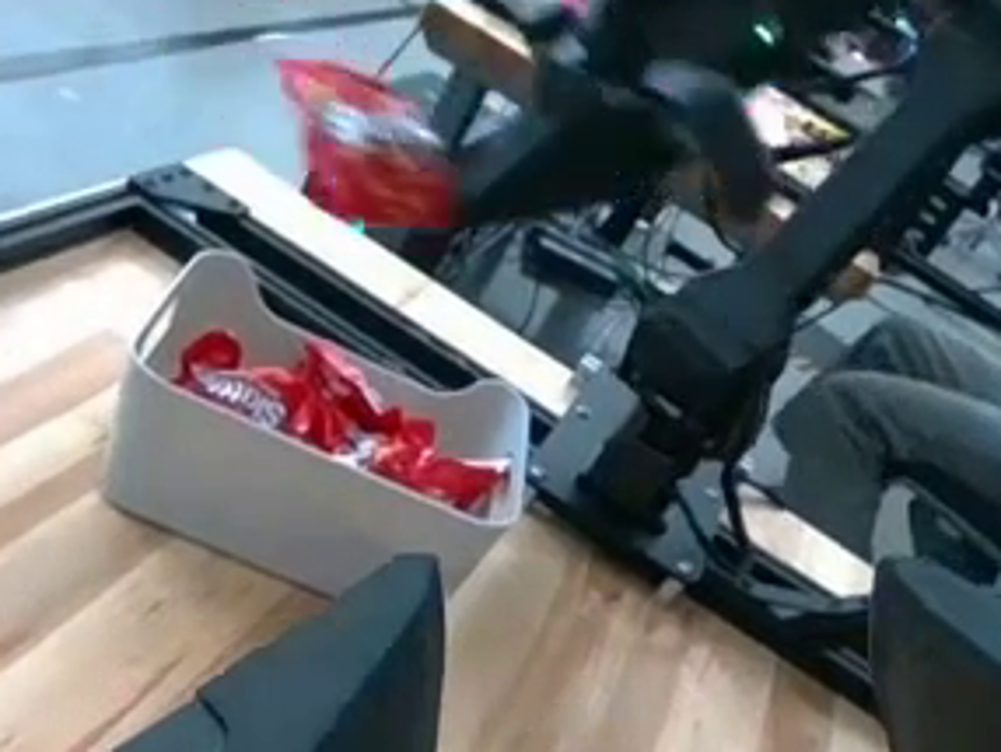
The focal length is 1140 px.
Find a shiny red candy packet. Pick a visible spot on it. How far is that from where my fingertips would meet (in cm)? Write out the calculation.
Where the fingertips would meet: at (672, 617), depth ≈ 11.0 cm
Shiny red candy packet: at (306, 396), depth ≈ 56.0 cm
Forward = object depth − fingertip depth = 56.0 − 11.0 = 45.0 cm
Right of the fingertips ≈ -13.9 cm
Down from the fingertips ≈ -3.0 cm
Total distance = √(forward² + right² + down²) = √(45.0² + (-13.9)² + (-3.0)²) = 47.2 cm
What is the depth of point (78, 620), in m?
0.473
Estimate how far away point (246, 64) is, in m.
3.457
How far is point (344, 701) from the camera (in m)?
0.073
